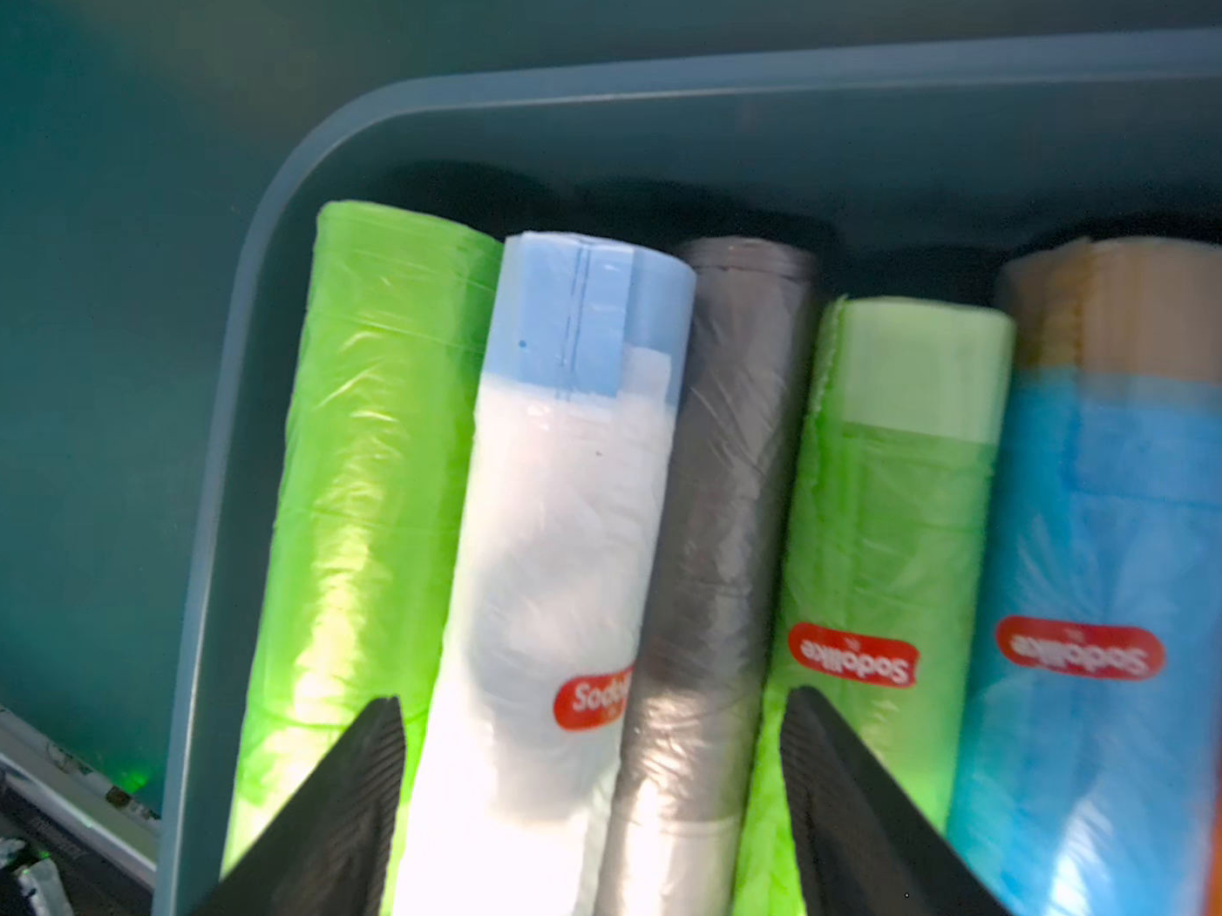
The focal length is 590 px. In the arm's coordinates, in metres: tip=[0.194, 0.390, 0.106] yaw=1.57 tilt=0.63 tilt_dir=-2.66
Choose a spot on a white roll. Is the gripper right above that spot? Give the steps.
White roll: at (547, 560)
Where the gripper would land: (626, 698)
Offset right in the image ~ -0.013 m
Offset up in the image ~ 0.025 m
Image right, in the arm's axes = (cos(yaw), sin(yaw)) = (cos(1.57), sin(1.57)) = (0.001, 1.000)
Image up, in the arm's axes = (-sin(yaw), cos(yaw)) = (-1.000, 0.001)
Move = offset right * image right + offset up * image up = -0.013 * (0.001, 1.000) + 0.025 * (-1.000, 0.001) = (-0.025, -0.013) m
Goal = tip + move = (0.194, 0.390) + (-0.025, -0.013) = (0.169, 0.377) m
Distance to move = sqrt((-0.025)**2 + (-0.013)**2) = 0.028 m
Lined up (within 0.02 m)? 0.028 >= 0.02, so no
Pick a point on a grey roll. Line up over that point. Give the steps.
Grey roll: at (717, 543)
Where the gripper would land: (626, 698)
Offset right in the image ~ 0.016 m
Offset up in the image ~ 0.026 m
Image right, in the arm's axes = (cos(yaw), sin(yaw)) = (cos(1.57), sin(1.57)) = (0.001, 1.000)
Image up, in the arm's axes = (-sin(yaw), cos(yaw)) = (-1.000, 0.001)
Move = offset right * image right + offset up * image up = 0.016 * (0.001, 1.000) + 0.026 * (-1.000, 0.001) = (-0.026, 0.016) m
Goal = tip + move = (0.194, 0.390) + (-0.026, 0.016) = (0.168, 0.406) m
Distance to move = sqrt((-0.026)**2 + 0.016**2) = 0.031 m
Lined up to begin with (within 0.02 m)? 0.031 >= 0.02, so no
